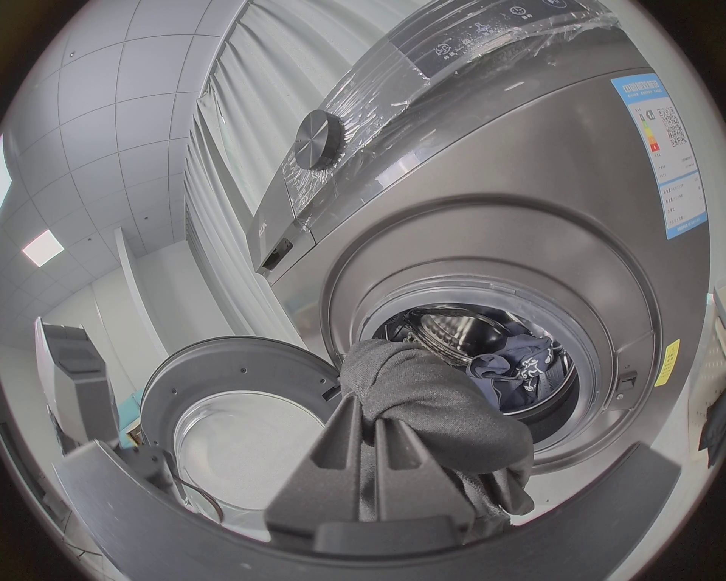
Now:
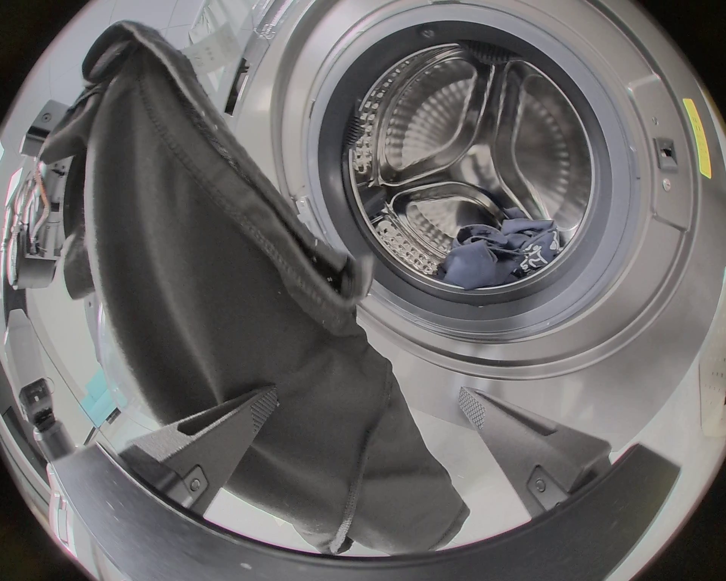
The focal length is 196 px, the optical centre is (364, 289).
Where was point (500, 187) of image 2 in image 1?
[503, 311]
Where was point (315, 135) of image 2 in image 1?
[367, 336]
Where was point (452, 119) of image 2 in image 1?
hidden
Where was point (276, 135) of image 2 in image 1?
[324, 313]
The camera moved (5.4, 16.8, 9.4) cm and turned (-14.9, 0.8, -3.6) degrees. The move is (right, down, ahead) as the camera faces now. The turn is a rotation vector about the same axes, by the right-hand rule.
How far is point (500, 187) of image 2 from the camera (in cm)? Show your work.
Same point in image 1: (503, 311)
Lens distortion: too large to triangulate
Depth: about 31.4 cm
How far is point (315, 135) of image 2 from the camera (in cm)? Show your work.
Same point in image 1: (367, 336)
Lens distortion: too large to triangulate
Depth: about 18.3 cm
